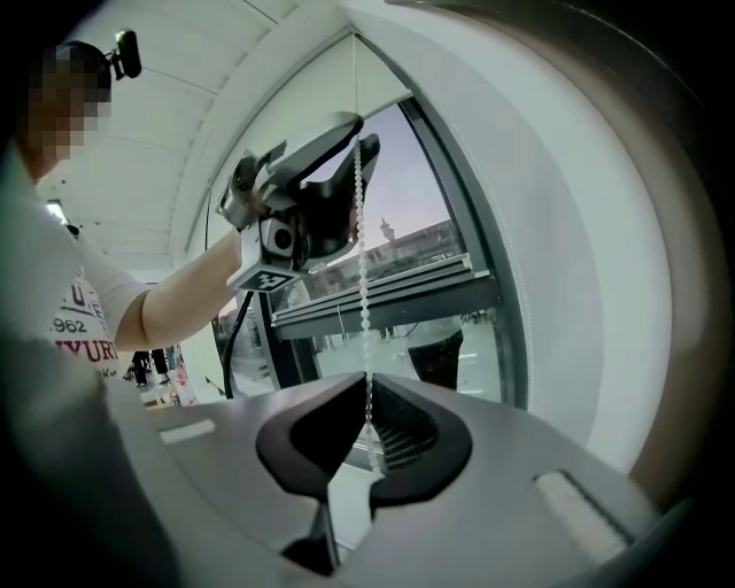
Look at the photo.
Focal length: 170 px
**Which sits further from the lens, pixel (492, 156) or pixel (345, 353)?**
Pixel (345, 353)

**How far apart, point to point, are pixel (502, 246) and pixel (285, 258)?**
14.5 inches

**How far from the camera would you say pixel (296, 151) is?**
4.1 inches

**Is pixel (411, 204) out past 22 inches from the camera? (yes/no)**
No

